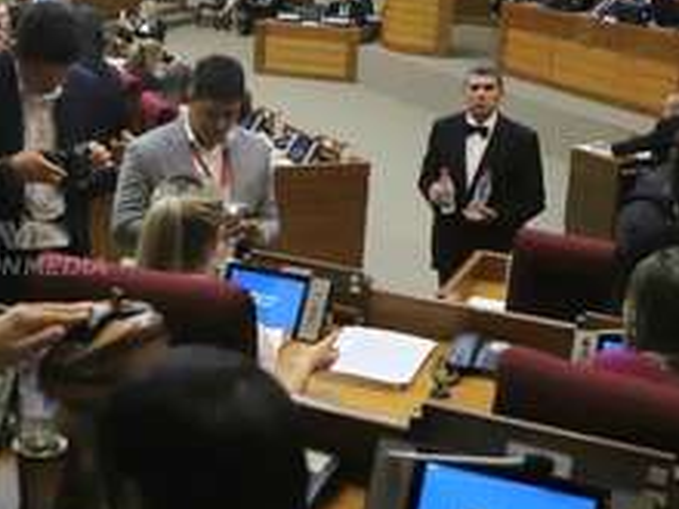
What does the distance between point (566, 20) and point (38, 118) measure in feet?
31.3

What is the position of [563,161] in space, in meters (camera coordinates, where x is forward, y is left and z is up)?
(10.48, -1.66, 0.71)

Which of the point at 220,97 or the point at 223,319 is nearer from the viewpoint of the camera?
the point at 223,319

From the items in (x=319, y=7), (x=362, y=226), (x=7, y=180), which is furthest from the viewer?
(x=319, y=7)

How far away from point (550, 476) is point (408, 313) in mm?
1499

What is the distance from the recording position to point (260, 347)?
272cm

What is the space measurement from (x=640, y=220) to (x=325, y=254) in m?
2.88

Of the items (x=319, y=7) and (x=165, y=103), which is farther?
(x=319, y=7)

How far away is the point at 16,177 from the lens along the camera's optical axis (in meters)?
3.28

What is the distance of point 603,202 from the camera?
7158 mm

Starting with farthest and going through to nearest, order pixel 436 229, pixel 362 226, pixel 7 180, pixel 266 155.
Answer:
1. pixel 362 226
2. pixel 436 229
3. pixel 266 155
4. pixel 7 180

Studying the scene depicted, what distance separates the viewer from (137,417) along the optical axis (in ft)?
4.51

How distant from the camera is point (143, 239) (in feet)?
9.25

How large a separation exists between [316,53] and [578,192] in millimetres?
6937

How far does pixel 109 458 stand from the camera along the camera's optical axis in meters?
1.40

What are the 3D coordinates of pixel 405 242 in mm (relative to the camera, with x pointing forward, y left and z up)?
(7416, -350, 69)

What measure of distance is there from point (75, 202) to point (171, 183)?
0.28 meters

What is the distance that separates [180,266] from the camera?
2.79m

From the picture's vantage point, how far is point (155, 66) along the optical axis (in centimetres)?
832

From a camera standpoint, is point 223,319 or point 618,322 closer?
point 223,319

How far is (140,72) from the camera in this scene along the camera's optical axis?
25.7 ft

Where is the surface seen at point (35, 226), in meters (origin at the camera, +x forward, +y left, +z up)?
(3.50, 0.81, 0.07)

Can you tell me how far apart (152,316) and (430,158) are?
324 cm
